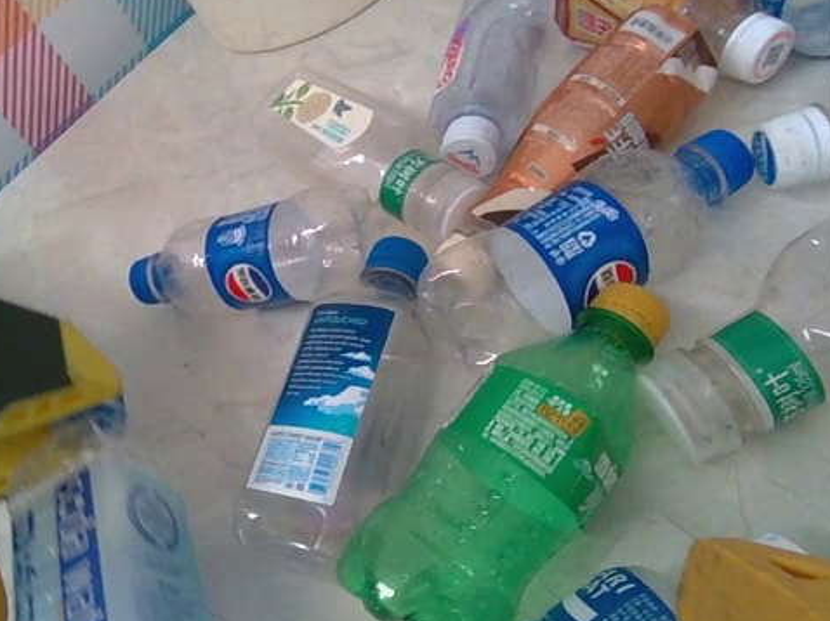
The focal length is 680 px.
Q: Where is the green bottle located at [502, 488] left-right relative to the gripper fingers, and how far? (in centimetres) Number only. Positive means right.
A: +5.6
Q: How far forward is the green bottle located at [502, 488], measured from the fingertips along where the gripper points? (in centimetres) Number only.
A: 11.3
